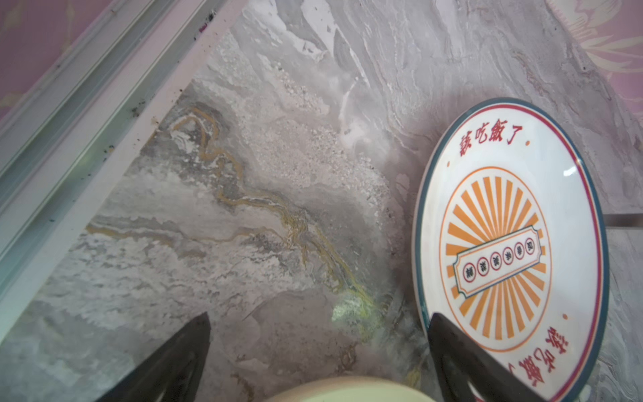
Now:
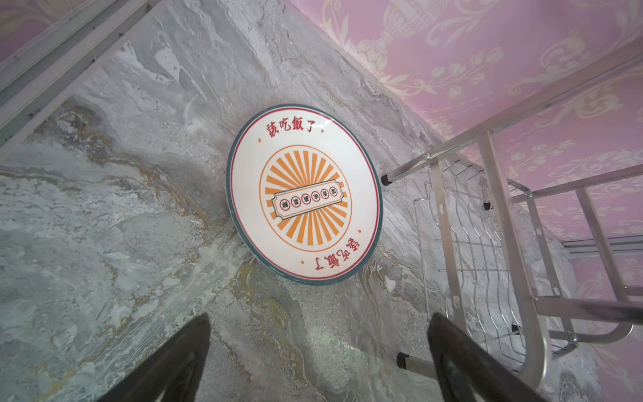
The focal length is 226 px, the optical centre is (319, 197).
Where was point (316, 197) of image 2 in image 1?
[509, 257]
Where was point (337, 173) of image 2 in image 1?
[535, 214]
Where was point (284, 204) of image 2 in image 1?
[469, 271]
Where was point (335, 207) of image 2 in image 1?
[530, 273]
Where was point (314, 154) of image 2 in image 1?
[509, 182]
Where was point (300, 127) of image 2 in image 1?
[499, 136]
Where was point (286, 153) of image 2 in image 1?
[474, 182]
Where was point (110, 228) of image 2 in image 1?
[244, 319]
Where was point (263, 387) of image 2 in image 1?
out of view
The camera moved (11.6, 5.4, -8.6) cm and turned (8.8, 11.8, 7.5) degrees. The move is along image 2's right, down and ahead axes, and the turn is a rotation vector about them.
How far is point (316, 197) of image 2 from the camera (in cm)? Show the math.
Match in image 1: (509, 257)
Lens distortion: small
Corrected for the turn = (509, 257) rotated by (-8.8, -11.8, -7.5) degrees = (454, 264)
Parallax in x = 454 − 316 = 138 px
Pixels from centre = 454 − 319 = 135 px
Depth = (focal length × move right − pixels from centre × move ahead) ÷ parallax = (226 × 11.6 − 135 × (-8.6)) ÷ 138 = (2621.6 − (-1161)) ÷ 138 = 3782.6 ÷ 138 = 27.4 cm
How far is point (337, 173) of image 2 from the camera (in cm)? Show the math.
Match in image 1: (535, 214)
Lens distortion: small
Corrected for the turn = (535, 214) rotated by (-8.8, -11.8, -7.5) degrees = (464, 222)
Parallax in x = 464 − 337 = 127 px
Pixels from centre = 464 − 319 = 145 px
Depth = (focal length × move right − pixels from centre × move ahead) ÷ parallax = (226 × 11.6 − 145 × (-8.6)) ÷ 127 = (2621.6 − (-1247)) ÷ 127 = 3868.6 ÷ 127 = 30.5 cm
